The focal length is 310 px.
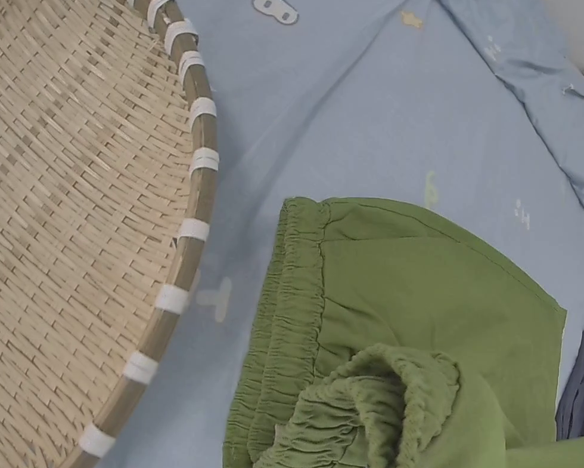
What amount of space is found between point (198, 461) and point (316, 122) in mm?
252

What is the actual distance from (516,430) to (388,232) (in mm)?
308

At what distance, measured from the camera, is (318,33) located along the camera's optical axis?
0.274 meters

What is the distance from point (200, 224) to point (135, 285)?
2.39 inches

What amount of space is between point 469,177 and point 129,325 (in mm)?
352

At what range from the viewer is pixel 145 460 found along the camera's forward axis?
0.148 m

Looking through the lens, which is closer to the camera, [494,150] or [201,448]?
[201,448]

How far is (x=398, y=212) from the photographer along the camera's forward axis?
0.793 feet

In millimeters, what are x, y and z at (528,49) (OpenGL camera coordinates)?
(375, 355, -417)

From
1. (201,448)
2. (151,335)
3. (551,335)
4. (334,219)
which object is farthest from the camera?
(551,335)

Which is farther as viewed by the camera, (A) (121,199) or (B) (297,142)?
(B) (297,142)

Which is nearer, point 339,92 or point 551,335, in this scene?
point 339,92

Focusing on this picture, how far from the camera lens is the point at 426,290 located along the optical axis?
0.745ft

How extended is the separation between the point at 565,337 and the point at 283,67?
1.919 feet

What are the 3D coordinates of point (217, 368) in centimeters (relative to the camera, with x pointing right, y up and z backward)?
(-4.8, -7.8, -17.9)

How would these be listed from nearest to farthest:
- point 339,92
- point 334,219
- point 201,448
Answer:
point 201,448, point 334,219, point 339,92

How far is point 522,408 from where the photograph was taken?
0.273 m

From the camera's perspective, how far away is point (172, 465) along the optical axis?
15.3 centimetres

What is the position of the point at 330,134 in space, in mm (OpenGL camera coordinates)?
(28, 80, -253)

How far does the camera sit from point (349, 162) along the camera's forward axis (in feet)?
0.834

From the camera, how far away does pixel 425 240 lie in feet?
0.812

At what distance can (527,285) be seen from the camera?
0.332m

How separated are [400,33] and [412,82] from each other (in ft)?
0.229
